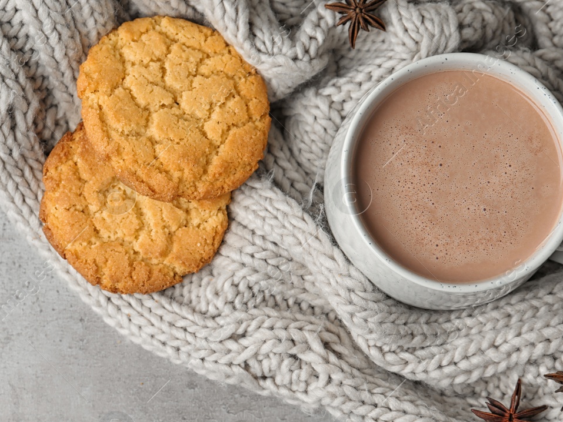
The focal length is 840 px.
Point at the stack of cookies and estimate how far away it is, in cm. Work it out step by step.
Pixel: (154, 154)
Edges: (103, 288), (205, 26)
Size in pixels = sqrt((205 - 103)^2 + (288 - 26)^2) = 281 px
Real size ≈ 11.1 cm
Depth = focal length * real size / size in pixels = 840 * 11.1 / 281 = 33.2 cm
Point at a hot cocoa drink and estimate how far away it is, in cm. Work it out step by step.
Pixel: (458, 176)
Edges: (386, 97), (531, 253)
Size in pixels = sqrt((531 - 386)^2 + (253 - 97)^2) = 213 px
Real size ≈ 7.6 cm
Depth = focal length * real size / size in pixels = 840 * 7.6 / 213 = 30.0 cm
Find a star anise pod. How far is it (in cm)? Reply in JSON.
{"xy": [510, 420], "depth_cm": 33.7}
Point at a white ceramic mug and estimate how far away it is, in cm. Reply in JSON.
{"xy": [562, 244], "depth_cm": 29.3}
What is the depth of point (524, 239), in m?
0.300
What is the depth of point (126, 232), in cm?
34.2
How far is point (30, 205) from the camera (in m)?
0.347
